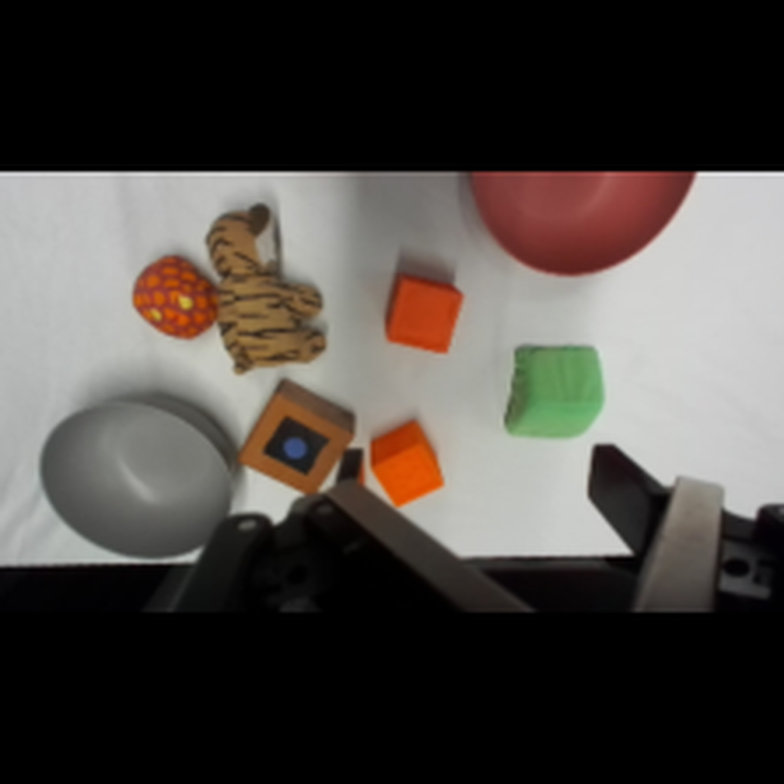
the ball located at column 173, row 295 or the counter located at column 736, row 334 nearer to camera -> ball
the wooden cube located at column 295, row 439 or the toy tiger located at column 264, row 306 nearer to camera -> toy tiger
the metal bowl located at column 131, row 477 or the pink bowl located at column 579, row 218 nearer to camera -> pink bowl
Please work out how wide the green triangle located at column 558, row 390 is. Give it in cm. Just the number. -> 8.5
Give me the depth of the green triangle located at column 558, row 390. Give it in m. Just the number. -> 0.407
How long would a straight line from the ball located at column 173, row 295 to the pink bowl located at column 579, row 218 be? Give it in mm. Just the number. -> 358
